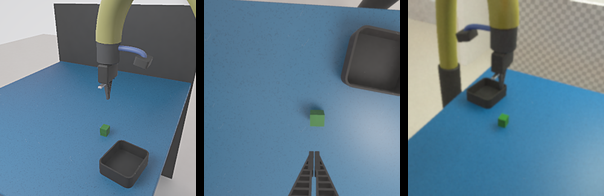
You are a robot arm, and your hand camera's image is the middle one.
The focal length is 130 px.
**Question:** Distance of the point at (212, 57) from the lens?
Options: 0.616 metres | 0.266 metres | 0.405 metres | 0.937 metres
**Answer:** 0.266 metres

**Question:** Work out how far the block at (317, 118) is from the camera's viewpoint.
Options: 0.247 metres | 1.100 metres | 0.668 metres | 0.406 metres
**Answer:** 0.247 metres

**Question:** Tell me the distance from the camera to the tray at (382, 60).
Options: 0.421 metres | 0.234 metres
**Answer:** 0.234 metres

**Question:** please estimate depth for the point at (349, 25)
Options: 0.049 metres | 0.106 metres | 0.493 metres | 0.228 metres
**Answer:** 0.228 metres

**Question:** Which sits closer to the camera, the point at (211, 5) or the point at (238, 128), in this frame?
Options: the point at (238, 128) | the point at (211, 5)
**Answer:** the point at (211, 5)

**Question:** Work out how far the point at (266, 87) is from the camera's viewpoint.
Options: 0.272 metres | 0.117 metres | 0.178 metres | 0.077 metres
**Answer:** 0.272 metres

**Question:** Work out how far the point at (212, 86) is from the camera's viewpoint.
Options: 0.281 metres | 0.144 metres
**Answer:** 0.281 metres

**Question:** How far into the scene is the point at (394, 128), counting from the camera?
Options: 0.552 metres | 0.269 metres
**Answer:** 0.269 metres

